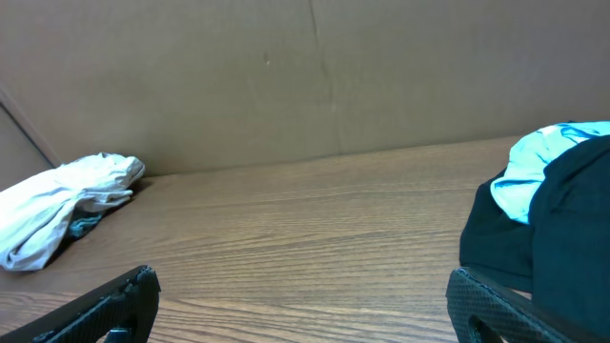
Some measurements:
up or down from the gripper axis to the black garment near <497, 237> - Down
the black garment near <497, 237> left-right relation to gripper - Right
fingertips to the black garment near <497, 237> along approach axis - 19.0cm
